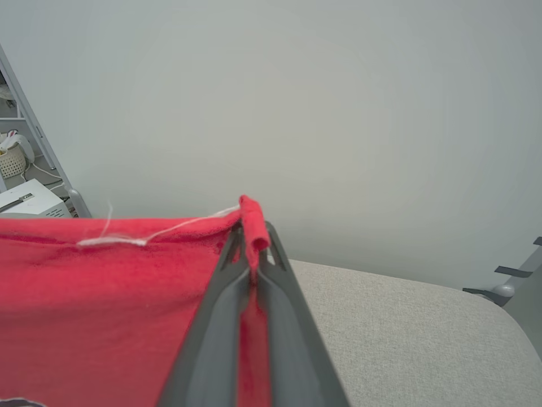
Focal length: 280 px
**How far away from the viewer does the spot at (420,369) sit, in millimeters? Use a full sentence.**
The estimated depth of the spot at (420,369) from the camera is 346 mm.

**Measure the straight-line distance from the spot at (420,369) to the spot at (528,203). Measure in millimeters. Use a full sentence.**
From the spot at (420,369) to the spot at (528,203) it is 333 mm.

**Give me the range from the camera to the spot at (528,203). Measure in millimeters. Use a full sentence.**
In camera coordinates, the spot at (528,203) has a depth of 473 mm.

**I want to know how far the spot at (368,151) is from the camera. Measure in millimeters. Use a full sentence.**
From the lens, the spot at (368,151) is about 452 mm away.

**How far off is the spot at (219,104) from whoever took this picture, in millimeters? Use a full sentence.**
Measured from the camera, the spot at (219,104) is 455 mm away.

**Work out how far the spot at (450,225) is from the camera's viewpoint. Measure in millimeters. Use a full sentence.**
Relative to the camera, the spot at (450,225) sits at a depth of 525 mm.

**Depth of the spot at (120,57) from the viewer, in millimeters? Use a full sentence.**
Measured from the camera, the spot at (120,57) is 439 mm away.

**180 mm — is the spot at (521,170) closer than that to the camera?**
No

